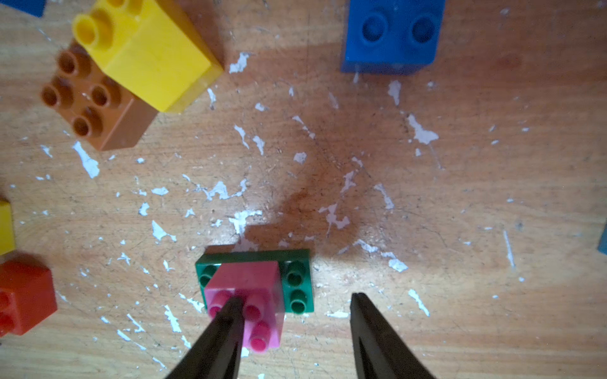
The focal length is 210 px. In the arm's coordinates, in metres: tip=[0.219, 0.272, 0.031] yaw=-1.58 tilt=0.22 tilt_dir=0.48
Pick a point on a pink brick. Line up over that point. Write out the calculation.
Pink brick: pixel (245, 279)
Spot straight below the gripper: (300, 287)
Offset right in the picture ≈ -0.025 m
Offset up in the picture ≈ 0.010 m
Picture right, in the arm's axes = (cos(yaw), sin(yaw)) = (cos(-1.58), sin(-1.58)) = (-0.009, -1.000)
Picture up, in the arm's axes = (-sin(yaw), cos(yaw)) = (1.000, -0.009)
Move = offset right · picture right + offset up · picture up = -0.025 · (-0.009, -1.000) + 0.010 · (1.000, -0.009) = (0.010, 0.025) m
New position = tip + move = (0.219, 0.272) + (0.010, 0.025) = (0.229, 0.297) m
Distance to move = √(0.010² + 0.025²) = 0.027 m
Lined up before the move (within 0.02 m)? 0.027 ≥ 0.02, so no
